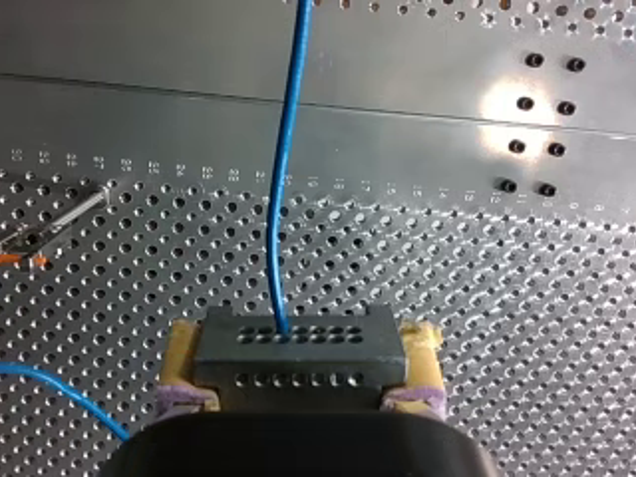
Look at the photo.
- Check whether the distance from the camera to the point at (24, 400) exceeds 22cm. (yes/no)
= yes
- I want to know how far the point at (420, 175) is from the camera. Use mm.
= 456
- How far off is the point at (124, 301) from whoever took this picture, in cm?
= 47.3
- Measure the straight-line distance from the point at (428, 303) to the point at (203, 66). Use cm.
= 25.0
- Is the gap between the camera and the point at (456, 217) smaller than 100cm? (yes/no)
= yes
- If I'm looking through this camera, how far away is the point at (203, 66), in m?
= 0.426
